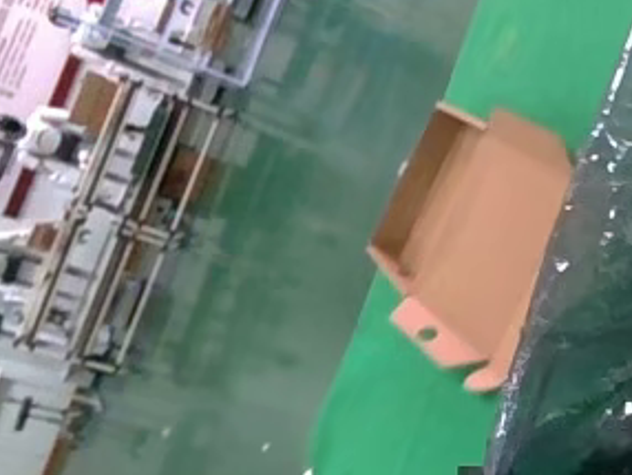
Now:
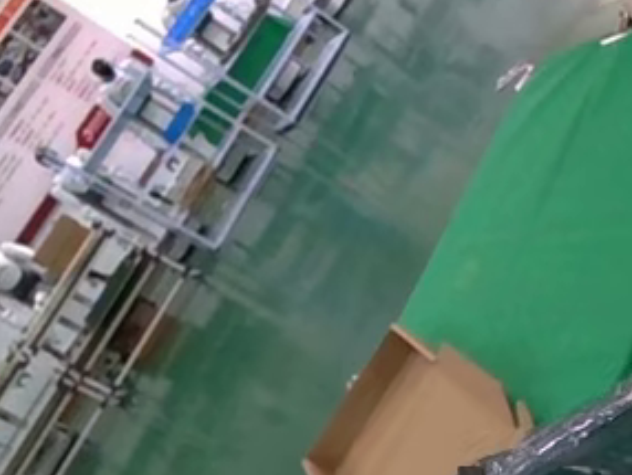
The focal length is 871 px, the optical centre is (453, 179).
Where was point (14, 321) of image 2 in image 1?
[63, 182]
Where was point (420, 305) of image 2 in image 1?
[463, 83]
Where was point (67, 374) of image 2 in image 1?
[124, 225]
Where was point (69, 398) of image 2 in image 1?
[131, 248]
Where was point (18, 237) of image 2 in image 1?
[51, 101]
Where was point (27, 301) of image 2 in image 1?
[72, 161]
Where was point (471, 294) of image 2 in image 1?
[514, 61]
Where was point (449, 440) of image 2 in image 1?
[511, 202]
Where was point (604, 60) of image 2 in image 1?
out of view
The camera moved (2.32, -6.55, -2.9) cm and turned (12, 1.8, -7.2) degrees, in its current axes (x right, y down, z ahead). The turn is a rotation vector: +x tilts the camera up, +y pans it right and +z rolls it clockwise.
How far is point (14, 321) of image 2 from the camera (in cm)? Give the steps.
Match in image 1: (63, 182)
Lens distortion: small
Without the rotation = (63, 182) rotated by (-12, -1.8, 7.2) degrees = (14, 315)
Disparity in y = 315 − 321 = -6 px, too small to triangulate
Depth by eye ≈ 692.8 cm
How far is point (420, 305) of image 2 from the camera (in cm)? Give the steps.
Match in image 1: (463, 83)
Lens distortion: small
Without the rotation = (463, 83) rotated by (-12, -1.8, 7.2) degrees = (436, 266)
Disparity in y = 266 − 305 = -39 px
Pixels from centre = 266 − 179 = 87 px
Depth = (focal length × move down − pixels from centre × move ahead) / disparity = (871 × (-6.55) − 87 × (-2.9)) / (-39) = (-5705.05 − (-252.3)) / (-39) = -5452.75 / (-39) = 139.8 cm
